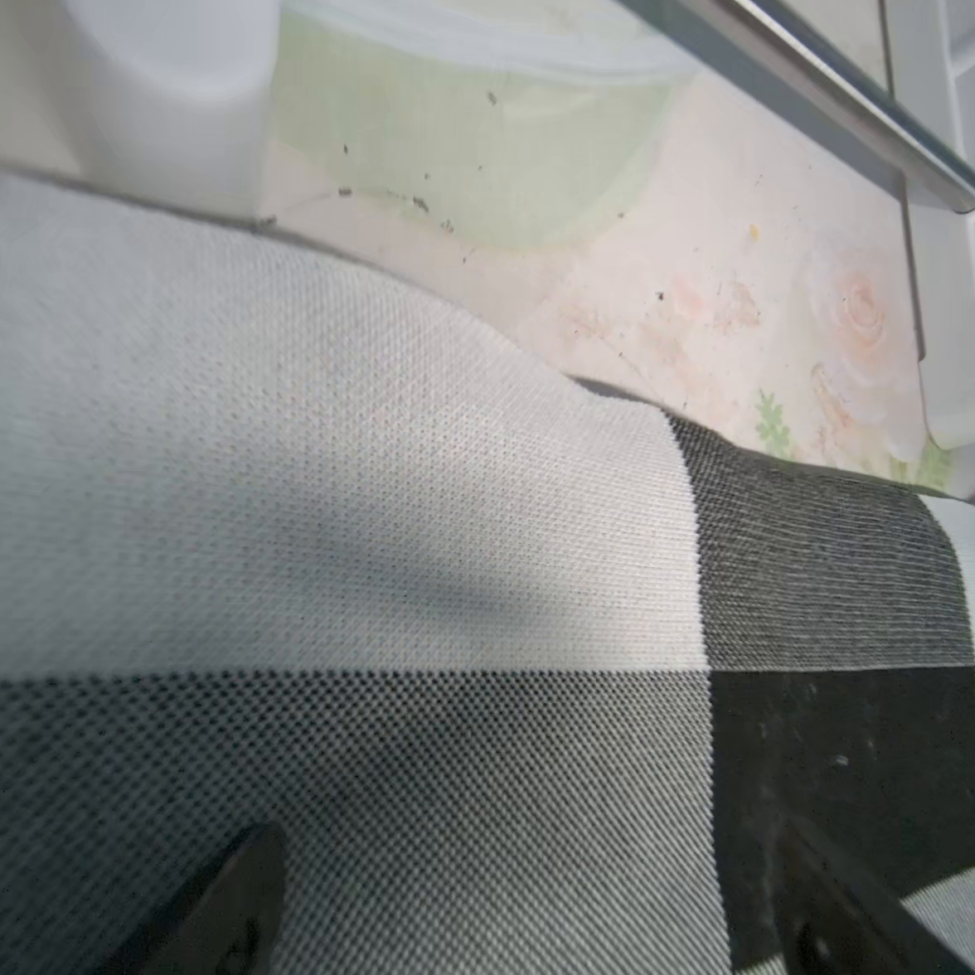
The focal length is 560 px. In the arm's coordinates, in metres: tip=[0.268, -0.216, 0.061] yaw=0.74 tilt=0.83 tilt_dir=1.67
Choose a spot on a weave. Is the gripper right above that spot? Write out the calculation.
Weave: pixel (306, 495)
Spot straight below the gripper: (456, 789)
Error right in the picture ≈ -0.033 m
Error up in the picture ≈ 0.054 m
Picture right, in the arm's axes = (cos(yaw), sin(yaw)) = (cos(0.74), sin(0.74)) = (0.738, 0.674)
Picture up, in the arm's axes = (-sin(yaw), cos(yaw)) = (-0.674, 0.738)
Move = error right · picture right + error up · picture up = -0.033 · (0.738, 0.674) + 0.054 · (-0.674, 0.738) = (-0.061, 0.018) m
Target = tip + move = (0.268, -0.216) + (-0.061, 0.018) = (0.207, -0.198) m
Distance to move = √((-0.061)² + 0.018²) = 0.064 m
Lined up (within 0.02 m)? 0.064 ≥ 0.02, so no
